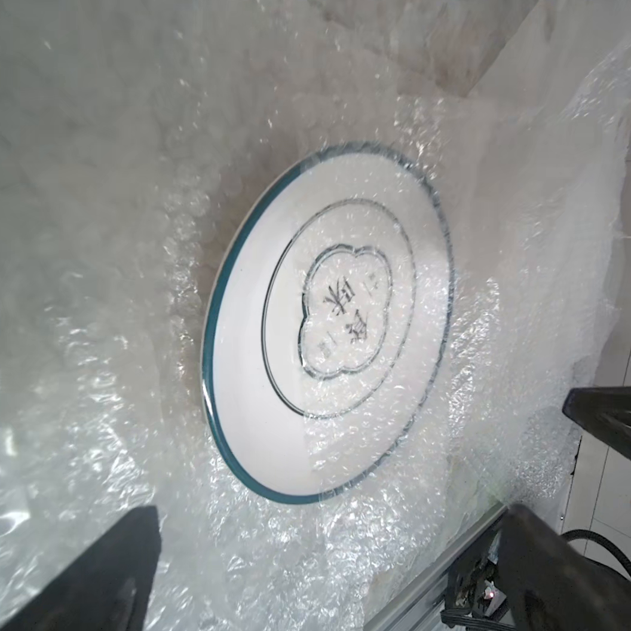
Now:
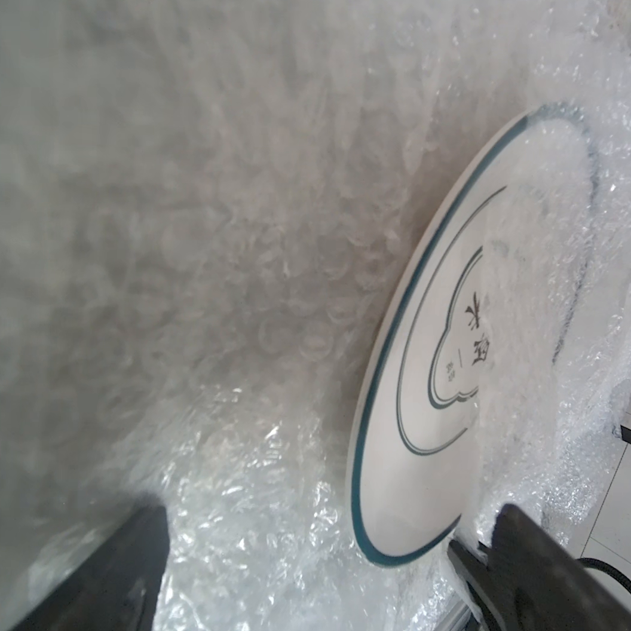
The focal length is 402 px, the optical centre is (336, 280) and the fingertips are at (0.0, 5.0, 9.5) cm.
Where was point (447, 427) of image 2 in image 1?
[339, 396]
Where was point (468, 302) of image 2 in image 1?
[325, 293]
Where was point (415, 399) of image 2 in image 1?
[290, 373]
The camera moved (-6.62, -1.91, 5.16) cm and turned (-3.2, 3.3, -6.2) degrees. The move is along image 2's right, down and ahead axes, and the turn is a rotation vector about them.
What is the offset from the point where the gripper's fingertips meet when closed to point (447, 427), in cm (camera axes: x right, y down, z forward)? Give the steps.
Same point in image 1: (339, 396)
Lens distortion: small
Without the rotation = (339, 396) rotated by (3.2, -3.3, 6.2) degrees = (305, 371)
Parallax in x = 305 - 447 = -142 px
Pixels from centre = 305 - 336 = -31 px
Depth = (focal length · move right - pixels from centre · move ahead) / parallax = (402 · (-6.62) - (-31) · 5.16) / (-142) = (-2661.24 - (-159.96)) / (-142) = -2501.28 / (-142) = 17.6 cm
Right of the camera ≈ 4.9 cm
Down from the camera ≈ 6.0 cm
From the fingertips = (right, down, depth) - fingertips = (4.9, 6.0, 17.6) - (0.0, 5.0, 9.5) = (4.9, 1.0, 8.1) cm
Is that point where the fingertips would close? no
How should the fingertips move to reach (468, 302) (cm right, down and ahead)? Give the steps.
Same point in image 1: (325, 293)
Lens distortion: small
Without the rotation = (325, 293) rotated by (3.2, -3.3, 6.2) degrees = (302, 268)
Parallax in x = 302 - 468 = -166 px
Pixels from centre = 302 - 336 = -34 px
Depth = (focal length · move right - pixels from centre · move ahead) / parallax = (402 · (-6.62) - (-34) · 5.16) / (-166) = (-2661.24 - (-175.44)) / (-166) = -2485.8 / (-166) = 15.0 cm
Right of the camera = (x - centre x) · depth / focal length = (468 - 336) · 15.0 / 402 = 4.9 cm
Down from the camera = (y - centre y) · depth / focal length = (302 - 280) · 15.0 / 402 = 0.8 cm
From the fingertips = (right, down, depth) - fingertips = (4.9, 0.8, 15.0) - (0.0, 5.0, 9.5) = (4.9, -4.2, 5.5) cm
Is that point where the fingertips would close? no
